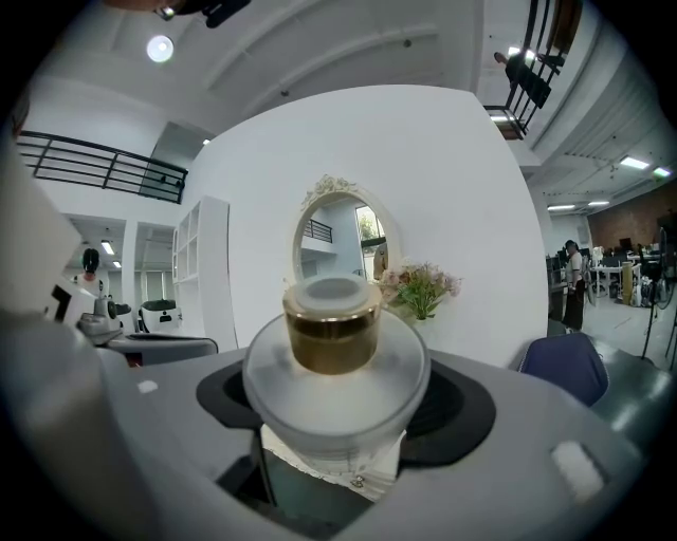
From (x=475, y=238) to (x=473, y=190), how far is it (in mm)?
186

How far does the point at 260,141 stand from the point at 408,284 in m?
1.47

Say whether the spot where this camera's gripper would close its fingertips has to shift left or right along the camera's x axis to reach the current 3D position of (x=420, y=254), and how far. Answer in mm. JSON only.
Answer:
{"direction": "right", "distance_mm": 297}

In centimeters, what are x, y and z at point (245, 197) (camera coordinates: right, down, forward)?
(-70.9, -53.1, 102.2)

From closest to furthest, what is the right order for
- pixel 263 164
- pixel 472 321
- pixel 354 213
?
pixel 472 321
pixel 354 213
pixel 263 164

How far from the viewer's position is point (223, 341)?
992 millimetres

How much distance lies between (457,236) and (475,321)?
321 millimetres

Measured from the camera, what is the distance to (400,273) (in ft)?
1.44

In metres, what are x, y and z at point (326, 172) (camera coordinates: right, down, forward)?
(-0.075, -0.469, 0.710)

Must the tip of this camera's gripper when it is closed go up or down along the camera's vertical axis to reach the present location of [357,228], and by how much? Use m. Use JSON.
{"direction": "up", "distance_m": 0.222}

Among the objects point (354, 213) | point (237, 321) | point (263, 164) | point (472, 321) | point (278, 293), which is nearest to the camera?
point (472, 321)

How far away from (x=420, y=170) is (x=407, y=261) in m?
0.37

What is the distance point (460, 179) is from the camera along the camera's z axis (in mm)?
481

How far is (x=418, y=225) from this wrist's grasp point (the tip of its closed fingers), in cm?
57.5

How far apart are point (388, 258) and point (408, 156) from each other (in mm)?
439

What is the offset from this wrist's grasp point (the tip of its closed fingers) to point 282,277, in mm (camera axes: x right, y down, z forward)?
(-305, -6, 712)

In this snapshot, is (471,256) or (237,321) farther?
(237,321)

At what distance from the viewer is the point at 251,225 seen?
974 mm

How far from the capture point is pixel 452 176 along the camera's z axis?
493 mm

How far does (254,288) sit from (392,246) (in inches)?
33.99

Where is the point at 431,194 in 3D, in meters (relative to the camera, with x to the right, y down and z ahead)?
(0.339, -0.280, 0.529)

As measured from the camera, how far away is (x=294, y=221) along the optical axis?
75.6 centimetres

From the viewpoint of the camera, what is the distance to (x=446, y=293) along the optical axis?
51.6 centimetres

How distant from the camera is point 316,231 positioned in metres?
0.75

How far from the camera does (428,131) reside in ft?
1.69

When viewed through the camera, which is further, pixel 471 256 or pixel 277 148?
pixel 277 148

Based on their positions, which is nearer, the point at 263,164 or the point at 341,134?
the point at 341,134
